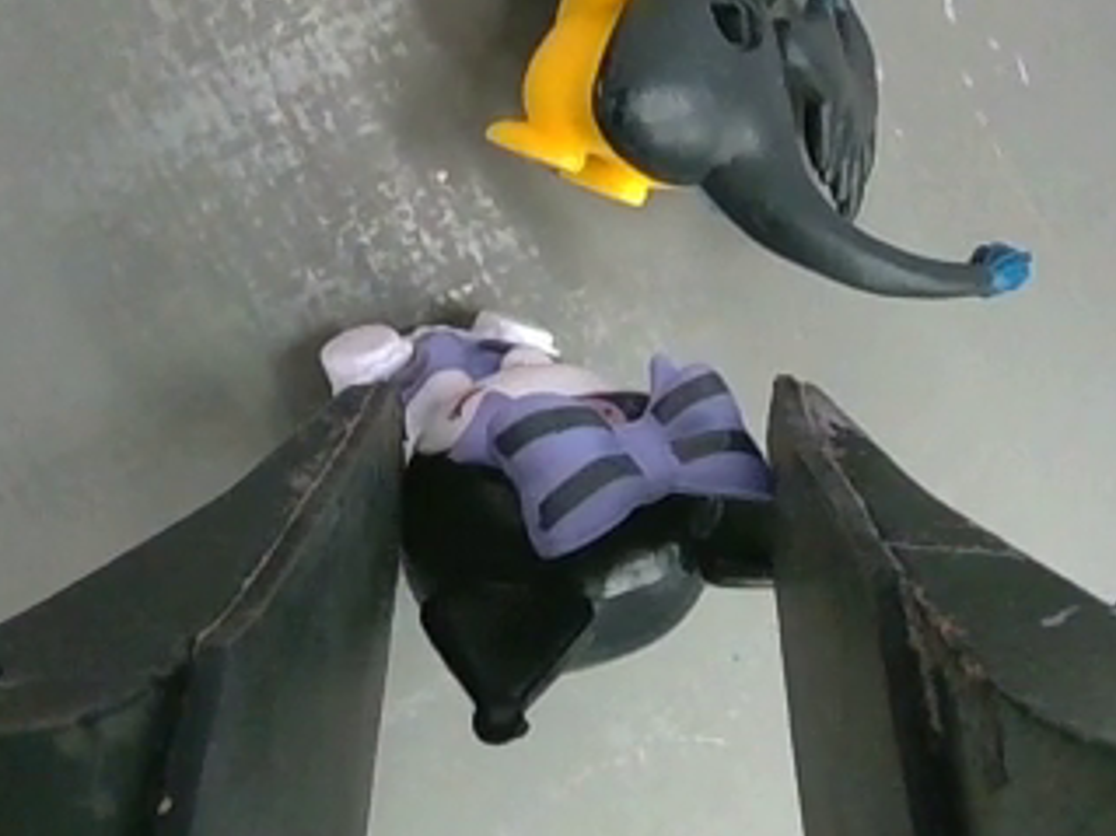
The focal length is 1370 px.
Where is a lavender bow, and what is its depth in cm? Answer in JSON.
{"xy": [582, 470], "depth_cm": 12.5}
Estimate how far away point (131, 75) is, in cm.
16.0
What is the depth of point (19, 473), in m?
0.157
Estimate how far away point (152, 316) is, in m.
0.163
